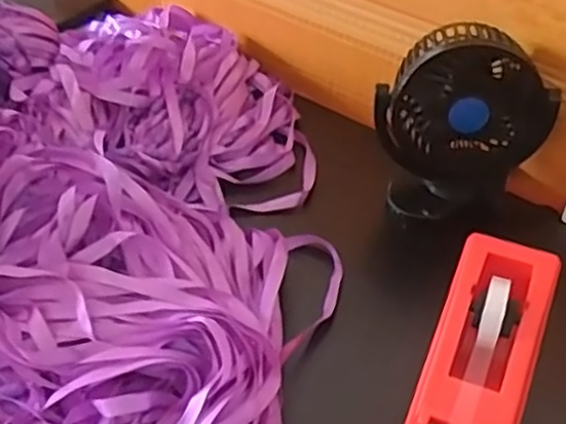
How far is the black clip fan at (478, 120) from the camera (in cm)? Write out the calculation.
Endpoints: (456, 22), (456, 212)
Physical size: about 14.2 cm
Apparent size = 212 - 22 = 190 px
Focal length: about 710 px
Depth = focal length * physical size / apparent size = 710 * 14.2 / 190 = 53.1 cm
